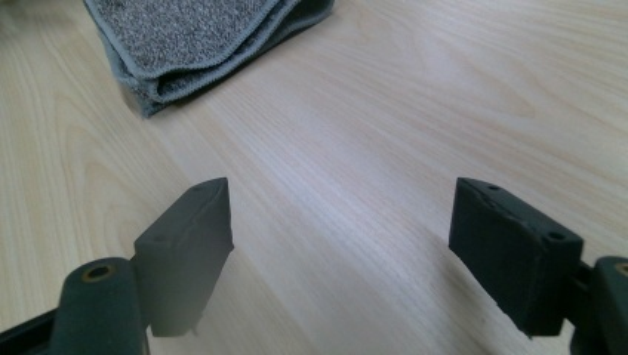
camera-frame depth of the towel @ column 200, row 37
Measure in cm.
About 19.4 centimeters

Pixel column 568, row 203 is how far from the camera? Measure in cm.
About 11.6 centimeters

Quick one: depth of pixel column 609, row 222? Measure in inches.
About 4.3 inches

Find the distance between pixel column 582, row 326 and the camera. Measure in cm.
About 6.1 centimeters

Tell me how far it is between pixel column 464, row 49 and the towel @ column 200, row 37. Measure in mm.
About 151 millimeters

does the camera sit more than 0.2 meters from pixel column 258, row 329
No

